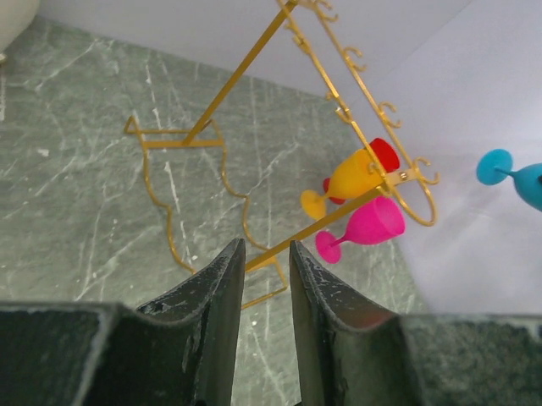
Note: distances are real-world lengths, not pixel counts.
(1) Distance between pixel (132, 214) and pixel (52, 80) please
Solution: 24.9 cm
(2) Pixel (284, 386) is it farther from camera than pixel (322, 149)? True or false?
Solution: false
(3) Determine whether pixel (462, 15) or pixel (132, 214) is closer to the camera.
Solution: Pixel (132, 214), I think.
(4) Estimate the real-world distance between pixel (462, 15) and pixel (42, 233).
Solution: 98.2 cm
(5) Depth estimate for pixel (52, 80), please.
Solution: Somewhere near 51.3 cm.
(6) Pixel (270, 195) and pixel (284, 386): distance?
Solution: That's roughly 34.7 cm.
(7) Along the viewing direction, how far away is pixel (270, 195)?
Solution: Around 68.2 cm.
